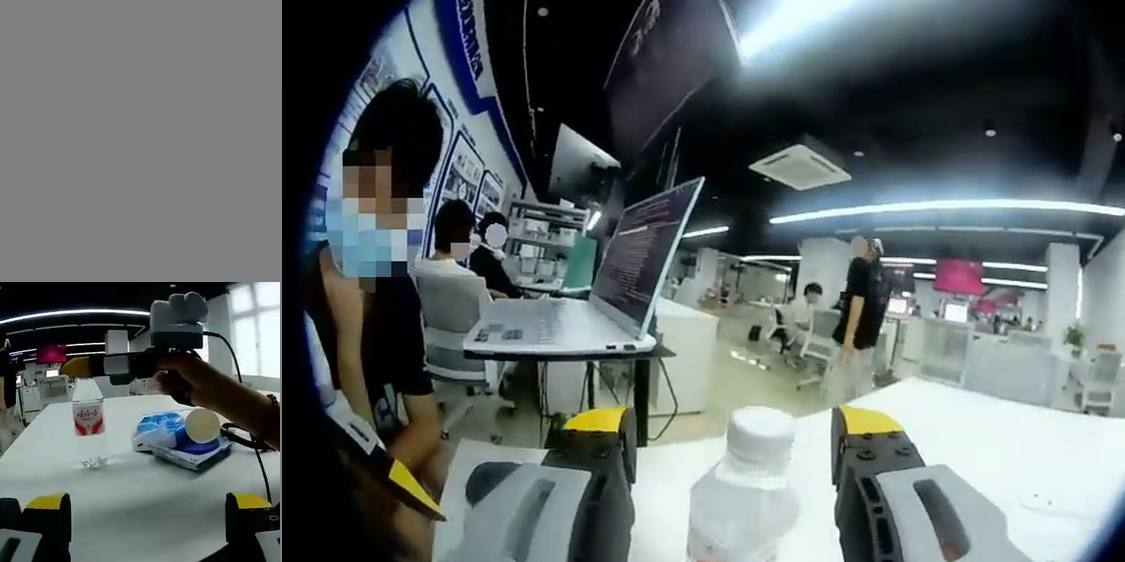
[request] Report the depth value at the white counter at 139,511. Use centimetres.
[reply] 19.9 cm
[request] Please compute the straight-line distance between the white counter at 139,511 and the blue-and-white packet at 168,431. Use centimetres.
[reply] 16.7 cm
[request] So how much further back is point 119,340 than the blue-and-white packet at 168,431, then, in centimetres?
[reply] 535.4 cm
[request] Do you think point 47,397 or point 225,474 is closer to the camera?
[reply] point 225,474
[request] Distance of point 194,314 from the lens, in centimetres?
[reply] 17.1 cm
